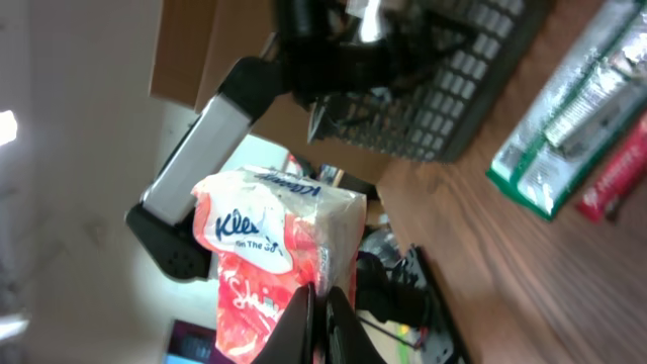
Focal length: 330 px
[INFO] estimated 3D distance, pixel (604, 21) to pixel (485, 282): 0.35 meters
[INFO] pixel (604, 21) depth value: 0.39 meters
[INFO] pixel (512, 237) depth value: 0.43 meters
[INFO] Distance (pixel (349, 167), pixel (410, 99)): 0.45 meters
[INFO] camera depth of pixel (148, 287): 3.21 meters
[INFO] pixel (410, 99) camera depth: 0.56 meters
